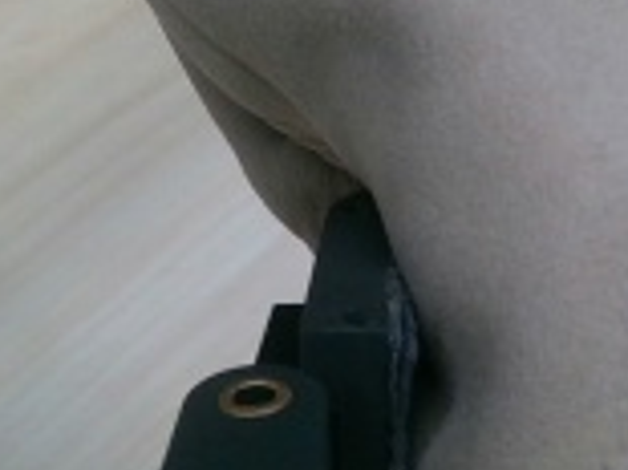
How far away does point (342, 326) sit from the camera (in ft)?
0.25

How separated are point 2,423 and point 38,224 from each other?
2.68 inches

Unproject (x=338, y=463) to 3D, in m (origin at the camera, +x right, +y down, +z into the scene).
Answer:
(0.002, 0.019, 0.076)

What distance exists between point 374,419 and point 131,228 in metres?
0.25

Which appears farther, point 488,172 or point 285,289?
point 285,289

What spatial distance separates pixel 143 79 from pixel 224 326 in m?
0.10

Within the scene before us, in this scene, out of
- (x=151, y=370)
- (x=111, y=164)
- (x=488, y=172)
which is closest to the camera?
(x=488, y=172)

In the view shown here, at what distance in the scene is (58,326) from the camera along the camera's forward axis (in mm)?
303

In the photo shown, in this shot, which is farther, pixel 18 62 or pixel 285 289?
pixel 18 62

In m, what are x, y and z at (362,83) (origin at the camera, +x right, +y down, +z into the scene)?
(0.005, -0.015, 0.087)

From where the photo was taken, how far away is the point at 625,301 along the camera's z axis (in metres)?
0.08

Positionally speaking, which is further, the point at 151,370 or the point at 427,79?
the point at 151,370

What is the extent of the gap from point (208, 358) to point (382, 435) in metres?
0.23

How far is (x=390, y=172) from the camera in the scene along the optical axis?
0.09m

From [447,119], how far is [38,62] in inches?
11.49

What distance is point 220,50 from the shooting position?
0.322ft

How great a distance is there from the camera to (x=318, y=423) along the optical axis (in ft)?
0.22

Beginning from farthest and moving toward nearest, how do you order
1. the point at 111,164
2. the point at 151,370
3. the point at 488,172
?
the point at 111,164 > the point at 151,370 > the point at 488,172

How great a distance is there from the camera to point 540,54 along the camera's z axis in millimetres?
83

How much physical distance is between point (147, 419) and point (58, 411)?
28mm

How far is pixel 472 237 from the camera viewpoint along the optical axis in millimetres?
83

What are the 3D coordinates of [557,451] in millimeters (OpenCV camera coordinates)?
(23, 20, 80)

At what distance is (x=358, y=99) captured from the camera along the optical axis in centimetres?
8.8
